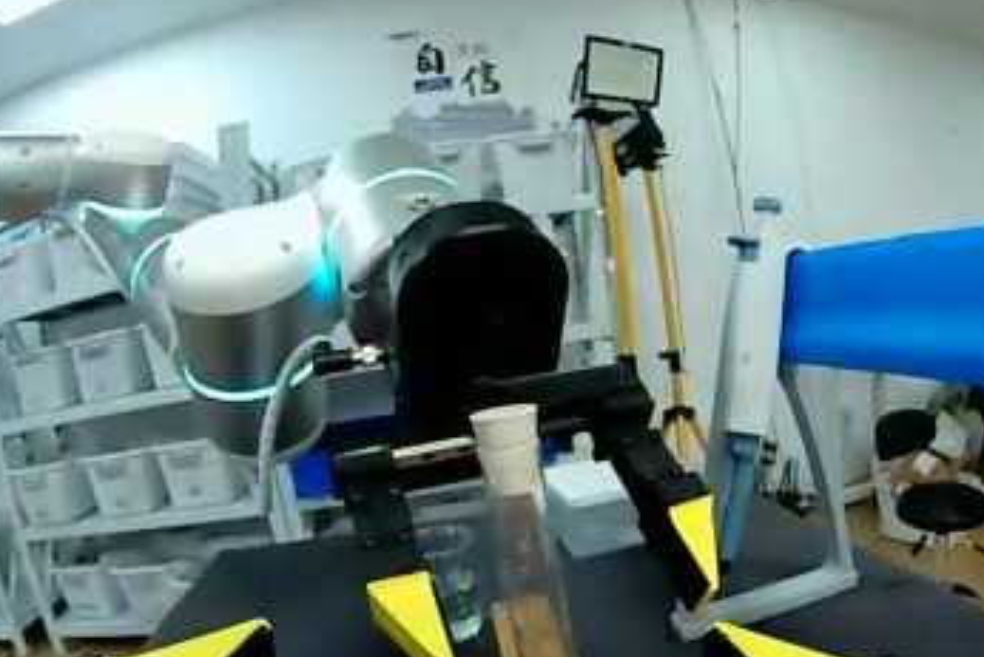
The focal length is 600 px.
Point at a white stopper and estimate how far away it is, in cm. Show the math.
Position in the image: (510, 450)
Opposite edges: (503, 408), (512, 493)
Span in the image = √((512 − 503)² + (493 − 408)²) = 85 px
Real span ≈ 2.6 cm
Distance = focal length × real span / span in the image = 600 × 2.6 / 85 = 18.4 cm
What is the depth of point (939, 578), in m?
1.493
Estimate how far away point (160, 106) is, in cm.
211.2
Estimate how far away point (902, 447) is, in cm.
153.5
